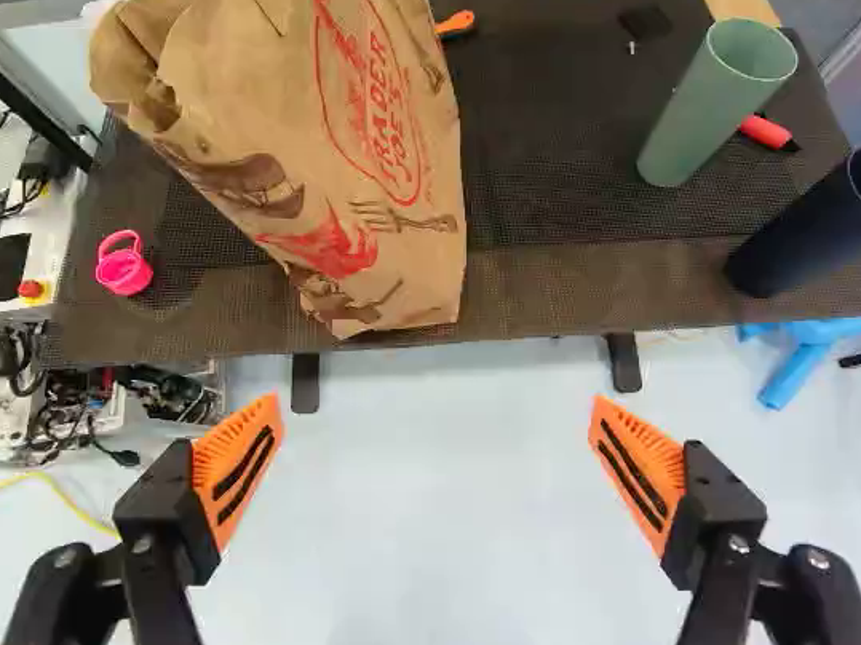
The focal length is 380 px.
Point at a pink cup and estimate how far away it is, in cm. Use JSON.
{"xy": [125, 265], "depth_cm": 44.6}
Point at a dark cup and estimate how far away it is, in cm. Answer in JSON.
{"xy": [829, 224], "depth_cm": 33.9}
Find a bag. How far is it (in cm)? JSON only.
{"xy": [352, 134], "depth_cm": 29.3}
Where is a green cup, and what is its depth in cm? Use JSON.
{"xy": [718, 102], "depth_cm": 37.9}
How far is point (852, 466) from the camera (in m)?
1.030
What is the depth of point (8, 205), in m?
0.627
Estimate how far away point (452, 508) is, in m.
0.978
